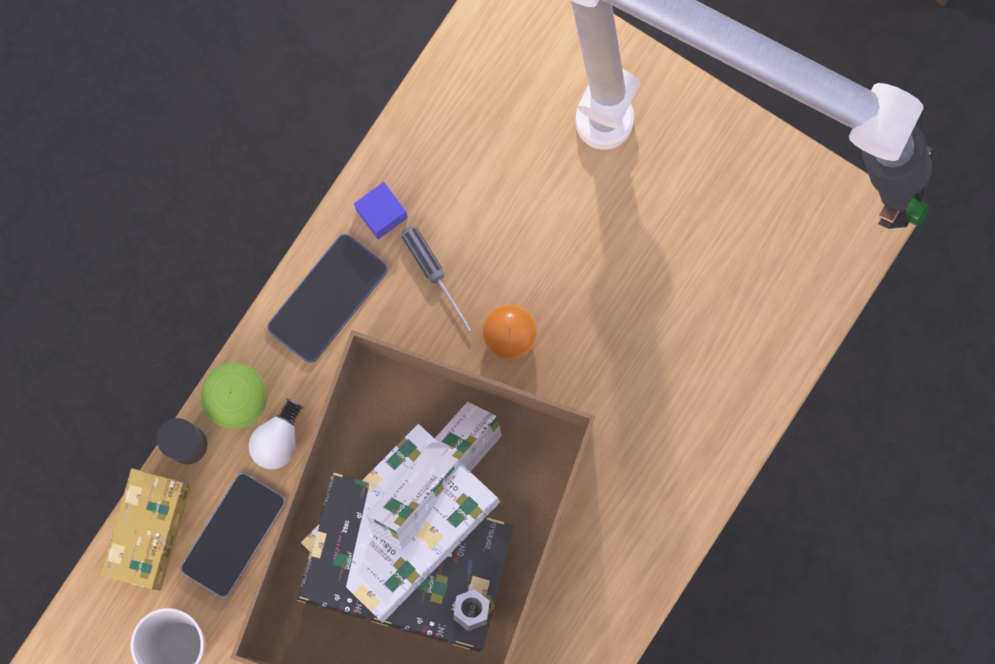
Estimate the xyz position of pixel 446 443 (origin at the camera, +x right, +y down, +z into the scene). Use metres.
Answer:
(-0.060, 0.130, 2.616)

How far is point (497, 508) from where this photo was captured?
2.680 m

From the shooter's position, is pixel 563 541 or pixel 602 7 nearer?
pixel 602 7

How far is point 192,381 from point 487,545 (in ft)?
2.833

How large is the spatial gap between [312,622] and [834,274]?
756 mm

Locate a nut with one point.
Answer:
[471, 599]

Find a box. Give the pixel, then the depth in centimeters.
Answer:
(433, 474), 258.9 centimeters

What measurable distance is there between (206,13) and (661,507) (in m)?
1.203

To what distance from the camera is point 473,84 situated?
2.753 meters

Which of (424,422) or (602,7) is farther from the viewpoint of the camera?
(424,422)

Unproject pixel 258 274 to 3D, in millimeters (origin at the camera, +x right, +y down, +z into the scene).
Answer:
(-360, -87, 3367)

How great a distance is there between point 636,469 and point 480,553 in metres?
0.219

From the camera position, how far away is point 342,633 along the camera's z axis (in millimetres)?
2661

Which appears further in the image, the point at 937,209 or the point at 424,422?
the point at 937,209

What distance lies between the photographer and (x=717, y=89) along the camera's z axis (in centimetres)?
275.0

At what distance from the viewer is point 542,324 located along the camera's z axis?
2712mm

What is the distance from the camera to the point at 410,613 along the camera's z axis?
2586mm

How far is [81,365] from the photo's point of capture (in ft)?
10.992

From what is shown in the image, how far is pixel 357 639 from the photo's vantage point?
2.660m
